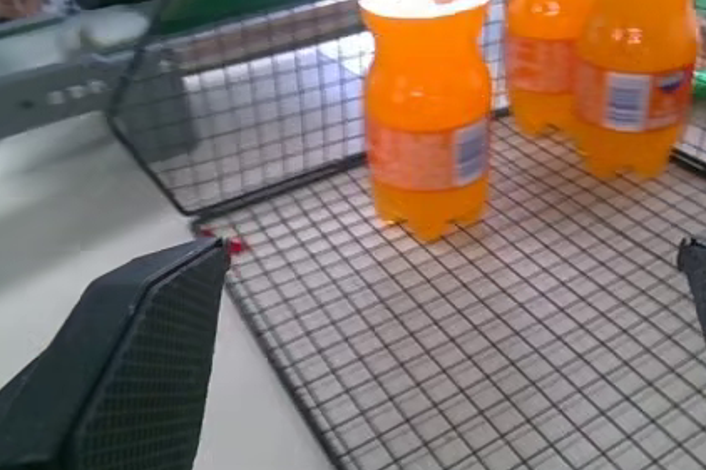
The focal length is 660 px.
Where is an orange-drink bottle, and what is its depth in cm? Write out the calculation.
Position in the image: (638, 47)
Endpoints: (589, 7), (696, 19)
Size in pixels = √((696 - 589)² + (19 - 7)²) = 108 px
Real size ≈ 5.3 cm
Distance = focal length × real size / size in pixels = 660 × 5.3 / 108 = 32.4 cm
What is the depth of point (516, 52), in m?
0.40
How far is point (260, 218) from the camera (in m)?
0.37
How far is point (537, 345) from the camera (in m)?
0.28
